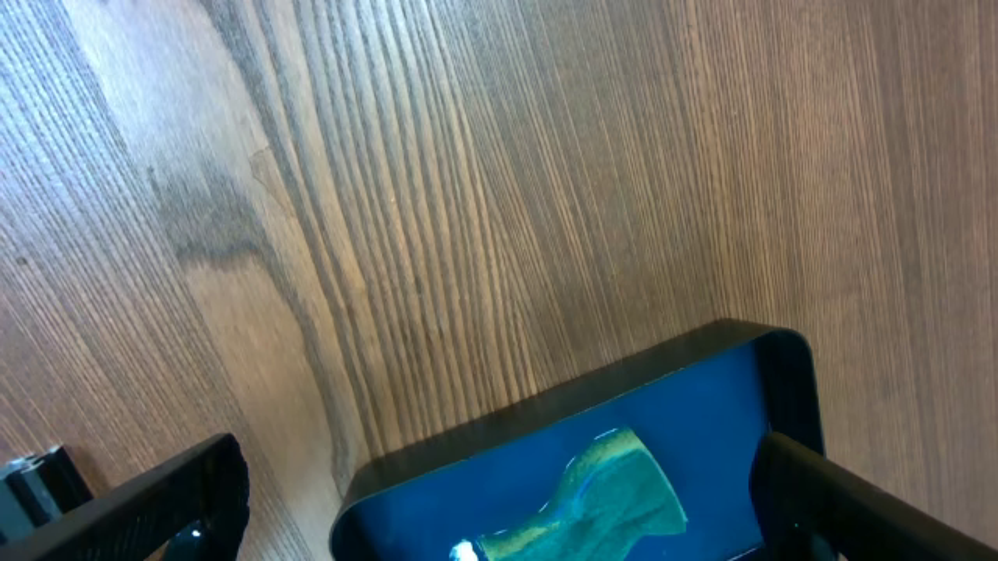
Which way does the blue tray at (733, 391) travel if it's shoved outward, away from the photo's middle, left or right?
right

Someone facing the camera is told to glance toward the blue tray at (733, 391). With 12 o'clock straight ahead, should they glance nearer 3 o'clock or 9 o'clock?
9 o'clock

